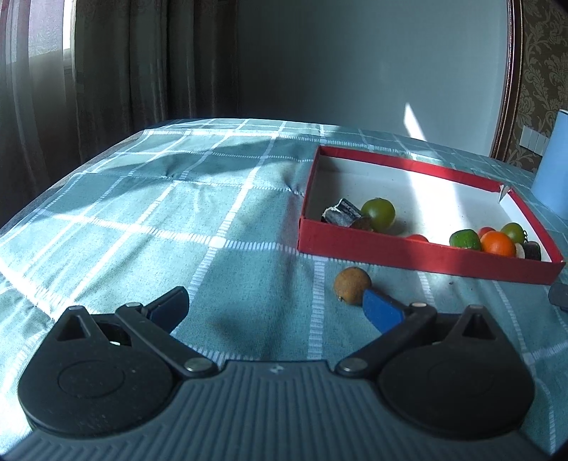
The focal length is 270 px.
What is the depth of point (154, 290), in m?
0.172
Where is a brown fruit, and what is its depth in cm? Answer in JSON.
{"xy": [350, 284], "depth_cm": 16.3}
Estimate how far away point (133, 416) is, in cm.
3.8
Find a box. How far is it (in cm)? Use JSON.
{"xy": [436, 200], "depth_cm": 29.8}
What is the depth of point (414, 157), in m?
0.437
